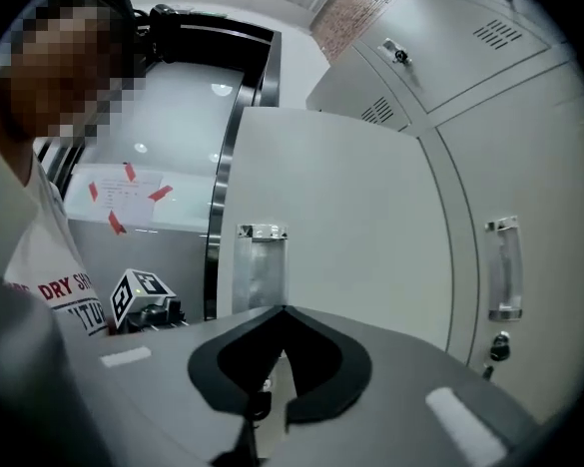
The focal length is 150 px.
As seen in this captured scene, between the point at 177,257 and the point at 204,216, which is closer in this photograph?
the point at 177,257

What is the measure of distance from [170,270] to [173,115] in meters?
0.72

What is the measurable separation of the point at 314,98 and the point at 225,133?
1.406ft

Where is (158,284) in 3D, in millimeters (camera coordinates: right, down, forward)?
(-211, 81, 184)

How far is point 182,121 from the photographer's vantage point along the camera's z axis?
0.51 metres

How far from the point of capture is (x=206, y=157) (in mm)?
541

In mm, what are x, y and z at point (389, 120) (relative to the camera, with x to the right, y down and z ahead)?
(182, -210, 212)

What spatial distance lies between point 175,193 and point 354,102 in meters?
0.64

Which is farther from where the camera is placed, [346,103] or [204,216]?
[204,216]

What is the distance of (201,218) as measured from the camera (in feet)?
1.63

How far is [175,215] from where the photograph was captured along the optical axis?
1.495ft

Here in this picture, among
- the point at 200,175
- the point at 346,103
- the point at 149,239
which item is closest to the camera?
the point at 346,103

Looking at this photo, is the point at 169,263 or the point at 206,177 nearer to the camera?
the point at 169,263

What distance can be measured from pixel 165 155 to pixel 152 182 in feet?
0.43

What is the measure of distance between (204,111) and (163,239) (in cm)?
65.7

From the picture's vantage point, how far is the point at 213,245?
1.616ft

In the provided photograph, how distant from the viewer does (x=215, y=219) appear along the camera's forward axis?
1.680 feet

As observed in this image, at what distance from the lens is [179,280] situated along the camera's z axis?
1.400ft

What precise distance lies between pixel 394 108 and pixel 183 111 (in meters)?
0.88

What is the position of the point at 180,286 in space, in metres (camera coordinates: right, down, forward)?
(-0.377, 0.181, 0.424)

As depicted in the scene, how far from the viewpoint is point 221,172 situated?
21.72 inches

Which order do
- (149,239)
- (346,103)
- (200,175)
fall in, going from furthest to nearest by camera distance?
(200,175) → (149,239) → (346,103)

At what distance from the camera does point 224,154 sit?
22.42 inches
